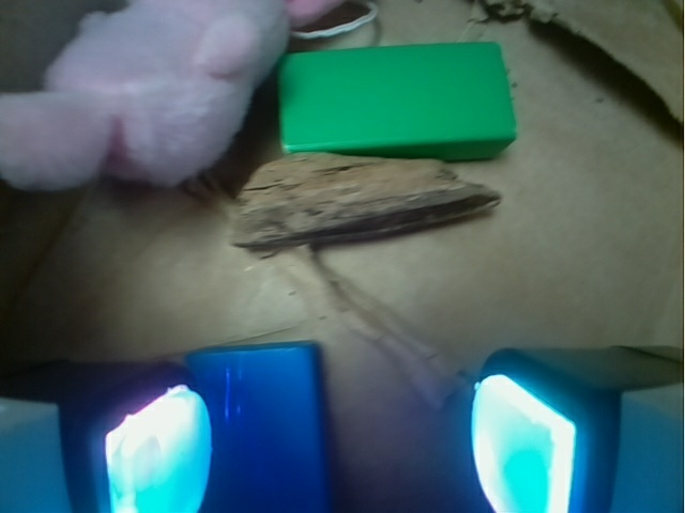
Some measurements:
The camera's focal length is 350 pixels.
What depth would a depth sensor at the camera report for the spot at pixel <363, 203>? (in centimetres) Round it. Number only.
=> 9
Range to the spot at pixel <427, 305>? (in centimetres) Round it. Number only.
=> 10
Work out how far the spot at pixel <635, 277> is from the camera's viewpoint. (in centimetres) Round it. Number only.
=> 10
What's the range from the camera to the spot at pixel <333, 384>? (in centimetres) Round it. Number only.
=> 9
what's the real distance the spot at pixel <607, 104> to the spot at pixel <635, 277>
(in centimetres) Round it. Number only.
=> 6
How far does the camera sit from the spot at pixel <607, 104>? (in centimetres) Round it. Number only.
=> 11
